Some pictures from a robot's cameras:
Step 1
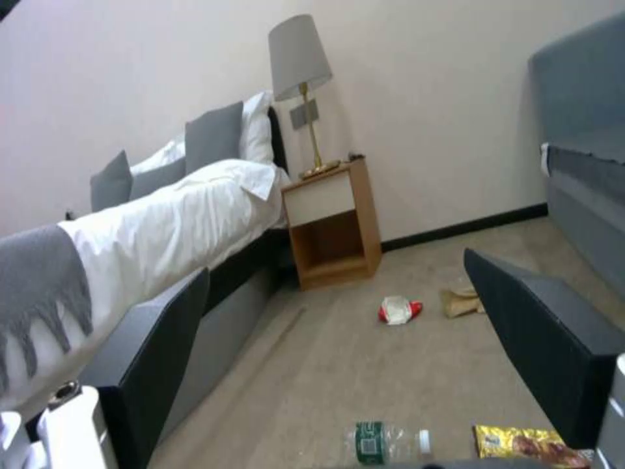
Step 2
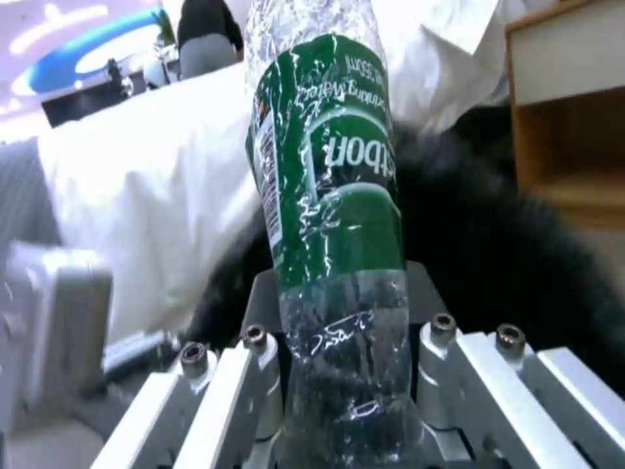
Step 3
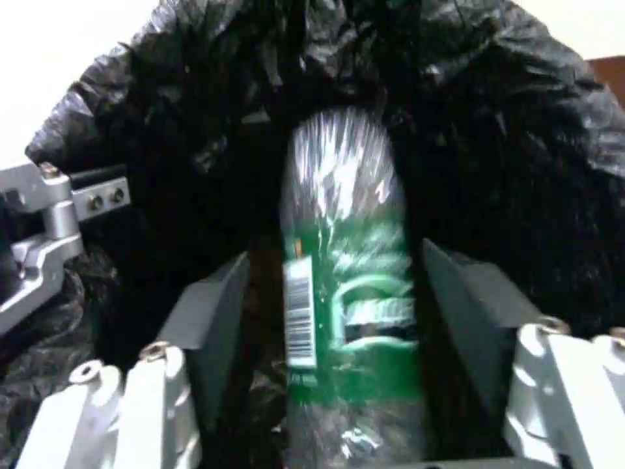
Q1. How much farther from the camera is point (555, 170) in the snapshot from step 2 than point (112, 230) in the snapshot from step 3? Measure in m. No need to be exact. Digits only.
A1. 0.8

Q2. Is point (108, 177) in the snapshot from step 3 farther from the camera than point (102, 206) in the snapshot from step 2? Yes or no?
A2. No.

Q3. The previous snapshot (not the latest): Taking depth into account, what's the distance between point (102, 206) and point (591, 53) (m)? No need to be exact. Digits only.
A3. 1.0

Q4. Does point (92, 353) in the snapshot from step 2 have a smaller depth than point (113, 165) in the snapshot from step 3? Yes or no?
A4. Yes.

